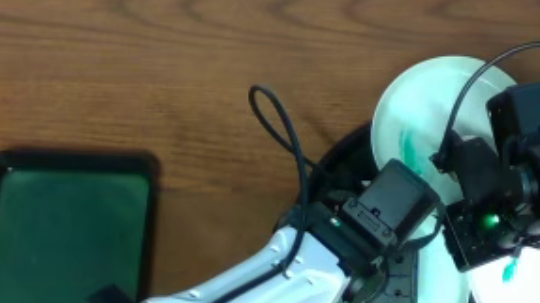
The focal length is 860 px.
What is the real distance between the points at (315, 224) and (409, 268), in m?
0.19
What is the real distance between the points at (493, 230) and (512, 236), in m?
0.02
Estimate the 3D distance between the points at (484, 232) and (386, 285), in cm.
11.7
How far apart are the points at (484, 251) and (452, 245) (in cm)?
9.6
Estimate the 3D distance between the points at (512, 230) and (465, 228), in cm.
5.2
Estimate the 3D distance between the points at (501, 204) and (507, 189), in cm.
1.5
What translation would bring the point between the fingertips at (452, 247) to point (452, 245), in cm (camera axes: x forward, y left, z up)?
-0.9, 0.2, 0.2
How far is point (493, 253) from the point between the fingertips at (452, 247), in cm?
10.4
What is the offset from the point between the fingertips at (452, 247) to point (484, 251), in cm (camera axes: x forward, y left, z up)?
-10.4, -1.2, -0.3
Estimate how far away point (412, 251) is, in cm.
80.4
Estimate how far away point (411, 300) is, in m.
0.80
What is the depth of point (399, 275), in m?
0.80
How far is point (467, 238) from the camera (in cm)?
83.4
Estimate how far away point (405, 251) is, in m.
0.81
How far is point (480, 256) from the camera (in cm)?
83.3
